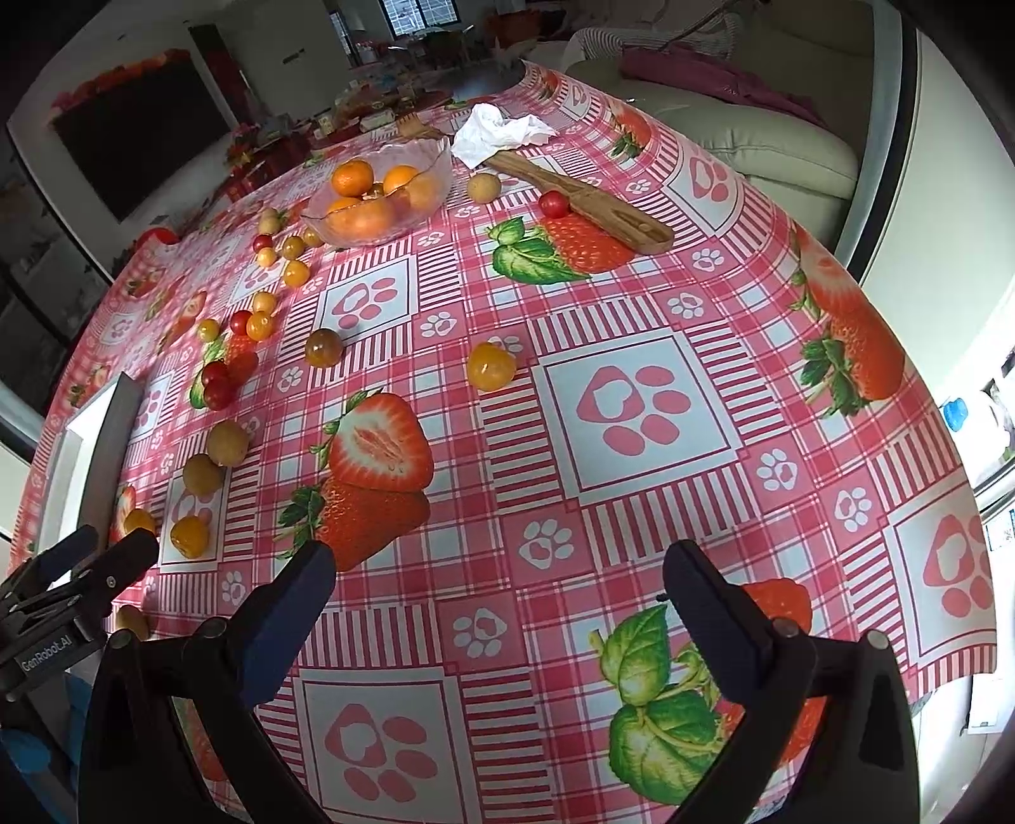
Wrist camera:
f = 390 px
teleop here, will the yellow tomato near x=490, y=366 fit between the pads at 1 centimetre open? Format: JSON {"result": false}
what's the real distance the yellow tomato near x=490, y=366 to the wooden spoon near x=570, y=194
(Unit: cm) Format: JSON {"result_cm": 16.2}
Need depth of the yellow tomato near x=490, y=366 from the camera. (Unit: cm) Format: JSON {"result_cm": 16.2}
